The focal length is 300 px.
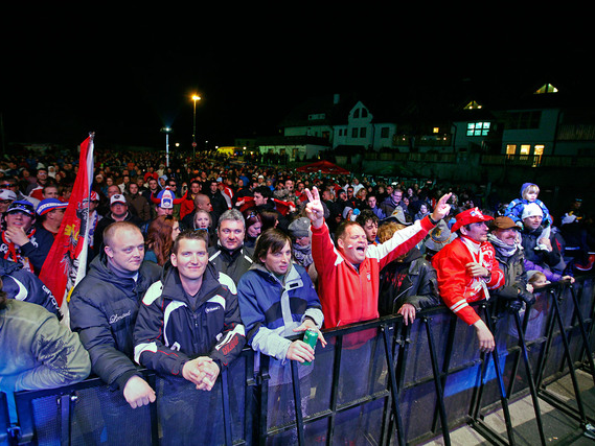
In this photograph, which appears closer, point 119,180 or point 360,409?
point 360,409

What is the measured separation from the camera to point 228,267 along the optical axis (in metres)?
3.76

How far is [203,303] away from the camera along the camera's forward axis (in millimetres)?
2337

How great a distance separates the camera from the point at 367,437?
3069 millimetres

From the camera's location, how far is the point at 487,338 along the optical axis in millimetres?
2925

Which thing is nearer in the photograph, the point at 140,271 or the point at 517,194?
the point at 140,271

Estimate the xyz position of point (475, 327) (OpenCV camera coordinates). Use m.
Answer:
(1.86, 1.09, 3.13)

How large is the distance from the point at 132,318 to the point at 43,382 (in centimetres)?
69

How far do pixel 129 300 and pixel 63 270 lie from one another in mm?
1630

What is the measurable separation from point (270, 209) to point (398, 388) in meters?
3.66

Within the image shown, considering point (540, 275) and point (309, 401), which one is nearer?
point (309, 401)

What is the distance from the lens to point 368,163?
3417cm

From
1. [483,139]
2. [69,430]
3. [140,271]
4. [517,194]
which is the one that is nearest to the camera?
[69,430]

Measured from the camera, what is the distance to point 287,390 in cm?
260

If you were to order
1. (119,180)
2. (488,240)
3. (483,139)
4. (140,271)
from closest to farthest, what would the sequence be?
(140,271)
(488,240)
(119,180)
(483,139)

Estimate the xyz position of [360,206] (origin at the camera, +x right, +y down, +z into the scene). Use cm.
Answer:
(215, -58, 1026)

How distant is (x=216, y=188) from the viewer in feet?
30.2

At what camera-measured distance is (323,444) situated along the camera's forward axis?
2867 mm

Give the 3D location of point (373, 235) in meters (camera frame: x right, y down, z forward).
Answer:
(1.23, 0.20, 4.81)

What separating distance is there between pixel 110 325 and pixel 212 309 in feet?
2.53

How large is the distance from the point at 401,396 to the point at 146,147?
7404cm

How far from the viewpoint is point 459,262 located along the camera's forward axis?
3.10 meters

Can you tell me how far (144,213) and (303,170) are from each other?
1120 centimetres
